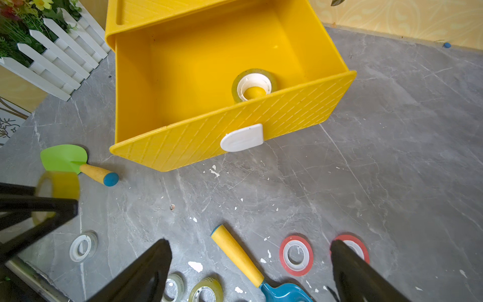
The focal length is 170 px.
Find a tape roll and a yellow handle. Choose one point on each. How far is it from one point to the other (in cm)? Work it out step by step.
Tape roll: at (253, 78), depth ~ 18.4 cm
Yellow handle: at (222, 236), depth ~ 26.7 cm
Difference in the image plane ~ 20.4 cm
Depth difference = 26.7 - 18.4 = 8.3 cm
Distance = sqrt(difference in the image plane**2 + depth difference**2) = sqrt(20.4**2 + 8.3**2) = 22.0 cm
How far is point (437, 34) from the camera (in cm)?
39.7
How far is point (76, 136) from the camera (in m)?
0.390
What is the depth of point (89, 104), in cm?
42.1
